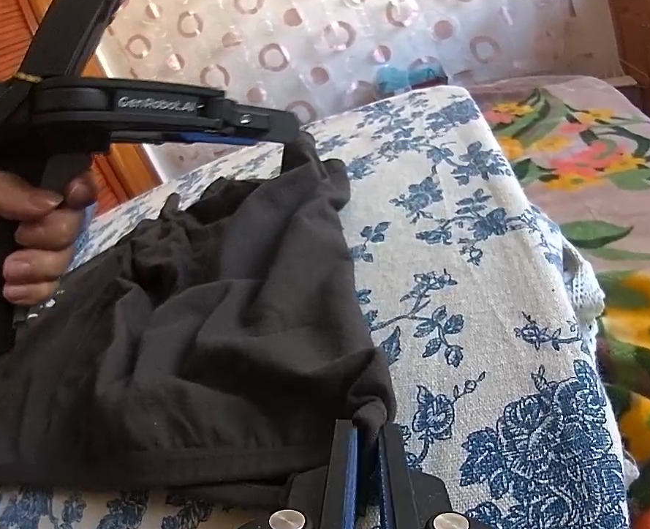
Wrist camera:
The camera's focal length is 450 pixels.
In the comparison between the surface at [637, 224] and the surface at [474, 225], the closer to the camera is the surface at [474, 225].
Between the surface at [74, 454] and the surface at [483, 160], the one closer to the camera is the surface at [74, 454].
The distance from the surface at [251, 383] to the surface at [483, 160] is one hundred eighty-seven millimetres.
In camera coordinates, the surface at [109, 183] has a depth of one thousand three hundred ninety-one millimetres.
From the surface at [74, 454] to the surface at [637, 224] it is six hundred ninety millimetres.
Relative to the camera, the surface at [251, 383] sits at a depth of one hundred fifty-two millimetres.
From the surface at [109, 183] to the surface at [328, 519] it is one thousand five hundred forty-two millimetres.
